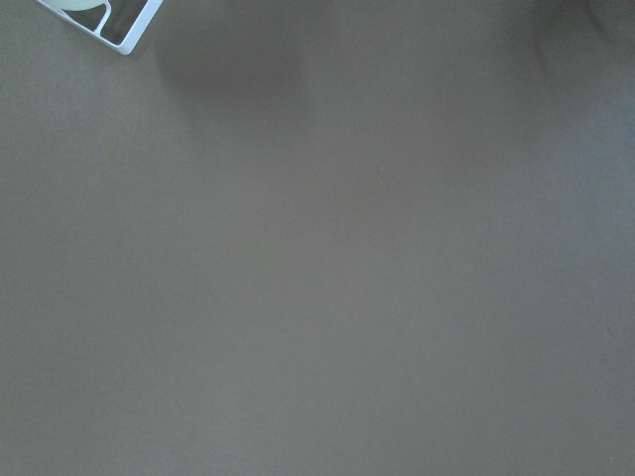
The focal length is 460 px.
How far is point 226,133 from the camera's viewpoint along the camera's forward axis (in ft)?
1.198

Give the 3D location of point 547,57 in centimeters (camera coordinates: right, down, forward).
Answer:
(17.4, -13.9, 34.9)

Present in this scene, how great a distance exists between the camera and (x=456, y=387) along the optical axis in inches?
13.31

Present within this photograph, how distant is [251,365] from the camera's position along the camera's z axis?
0.351m

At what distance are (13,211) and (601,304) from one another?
18.15 inches

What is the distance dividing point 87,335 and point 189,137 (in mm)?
176

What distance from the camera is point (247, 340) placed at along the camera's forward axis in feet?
1.158

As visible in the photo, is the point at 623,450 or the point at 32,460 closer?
the point at 623,450

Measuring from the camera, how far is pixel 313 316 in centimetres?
35.0

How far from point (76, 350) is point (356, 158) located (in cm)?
26.6

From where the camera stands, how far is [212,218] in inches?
14.24

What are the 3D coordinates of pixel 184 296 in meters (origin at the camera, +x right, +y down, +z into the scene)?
(-0.104, 0.043, 0.359)

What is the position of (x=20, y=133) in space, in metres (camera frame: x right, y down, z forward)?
(-0.245, -0.088, 0.378)

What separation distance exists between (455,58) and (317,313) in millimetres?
223

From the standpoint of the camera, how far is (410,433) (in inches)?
13.32

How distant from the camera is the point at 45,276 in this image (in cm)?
36.9

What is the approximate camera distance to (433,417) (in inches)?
13.30

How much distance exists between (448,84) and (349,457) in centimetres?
29.1

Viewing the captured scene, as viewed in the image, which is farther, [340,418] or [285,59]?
[285,59]

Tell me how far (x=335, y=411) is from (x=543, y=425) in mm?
149
